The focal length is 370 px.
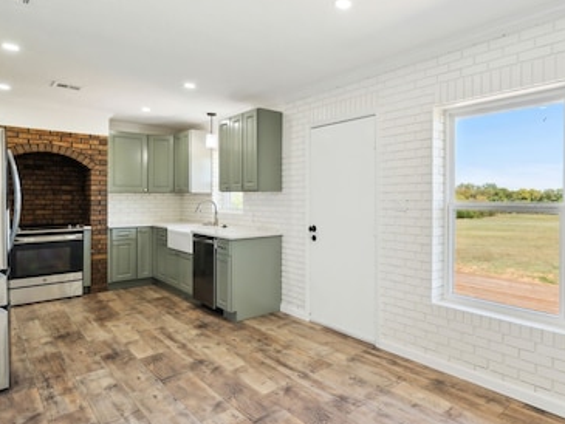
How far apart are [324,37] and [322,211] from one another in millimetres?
1809

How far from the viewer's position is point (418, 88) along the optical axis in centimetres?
294

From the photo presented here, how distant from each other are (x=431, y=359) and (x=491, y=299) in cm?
70

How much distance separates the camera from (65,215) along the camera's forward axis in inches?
248

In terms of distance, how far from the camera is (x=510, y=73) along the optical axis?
2.26m

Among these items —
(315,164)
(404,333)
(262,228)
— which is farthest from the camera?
(262,228)

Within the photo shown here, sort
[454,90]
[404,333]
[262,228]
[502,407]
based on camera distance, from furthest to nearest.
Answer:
1. [262,228]
2. [404,333]
3. [454,90]
4. [502,407]

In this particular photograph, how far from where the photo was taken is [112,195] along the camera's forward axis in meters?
6.49

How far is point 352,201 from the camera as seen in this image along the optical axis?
3651 millimetres

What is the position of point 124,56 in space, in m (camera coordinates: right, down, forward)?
(-1.30, -1.36, 3.54)

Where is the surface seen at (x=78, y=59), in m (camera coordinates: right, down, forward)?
(-1.73, -1.36, 3.69)

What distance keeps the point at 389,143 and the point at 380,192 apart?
0.46 meters

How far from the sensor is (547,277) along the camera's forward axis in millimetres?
2280

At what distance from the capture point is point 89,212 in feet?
19.9

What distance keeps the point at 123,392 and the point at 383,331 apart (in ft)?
6.65

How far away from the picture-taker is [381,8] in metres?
2.27

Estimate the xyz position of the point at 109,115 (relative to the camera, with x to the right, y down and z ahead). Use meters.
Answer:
(-2.42, -1.44, 6.06)

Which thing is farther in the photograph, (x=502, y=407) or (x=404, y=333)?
(x=404, y=333)

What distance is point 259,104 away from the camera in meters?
4.95

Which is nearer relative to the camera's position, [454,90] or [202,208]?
[454,90]

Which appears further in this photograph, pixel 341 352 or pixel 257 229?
pixel 257 229

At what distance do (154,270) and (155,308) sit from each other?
56.3 inches

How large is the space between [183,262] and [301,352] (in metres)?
2.52
